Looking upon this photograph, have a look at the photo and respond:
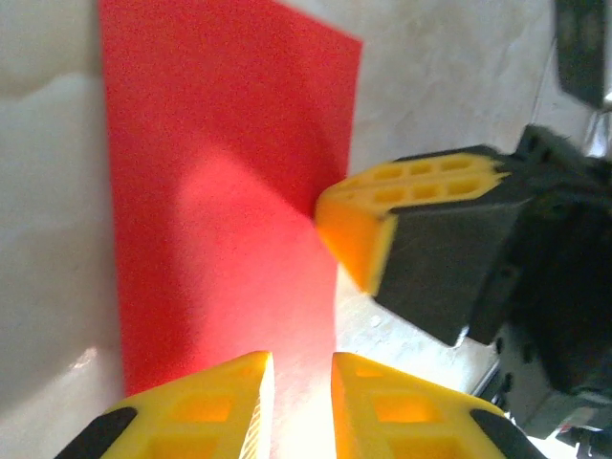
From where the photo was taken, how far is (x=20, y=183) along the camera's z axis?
8.3 cm

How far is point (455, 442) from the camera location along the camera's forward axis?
0.189ft

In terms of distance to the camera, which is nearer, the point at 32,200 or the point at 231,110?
the point at 32,200

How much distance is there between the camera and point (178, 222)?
0.362 ft

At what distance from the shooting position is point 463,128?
0.229 meters

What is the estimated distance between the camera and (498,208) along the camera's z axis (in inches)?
4.07

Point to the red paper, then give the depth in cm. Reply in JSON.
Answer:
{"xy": [210, 172], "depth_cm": 11.5}

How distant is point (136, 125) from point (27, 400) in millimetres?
73

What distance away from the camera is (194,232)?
4.52 inches

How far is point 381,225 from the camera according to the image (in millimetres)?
115

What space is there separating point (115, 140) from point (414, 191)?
0.091m

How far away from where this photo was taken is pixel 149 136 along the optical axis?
0.100 metres

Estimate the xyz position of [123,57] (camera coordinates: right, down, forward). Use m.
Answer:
(-0.044, -0.043, 0.092)

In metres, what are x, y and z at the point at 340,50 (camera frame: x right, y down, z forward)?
(0.016, -0.070, 0.144)

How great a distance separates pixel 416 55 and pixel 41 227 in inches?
6.74

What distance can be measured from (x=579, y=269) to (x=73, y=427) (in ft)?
0.489

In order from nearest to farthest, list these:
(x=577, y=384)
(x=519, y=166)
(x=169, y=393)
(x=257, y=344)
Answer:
1. (x=169, y=393)
2. (x=577, y=384)
3. (x=519, y=166)
4. (x=257, y=344)

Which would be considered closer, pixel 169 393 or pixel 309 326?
pixel 169 393
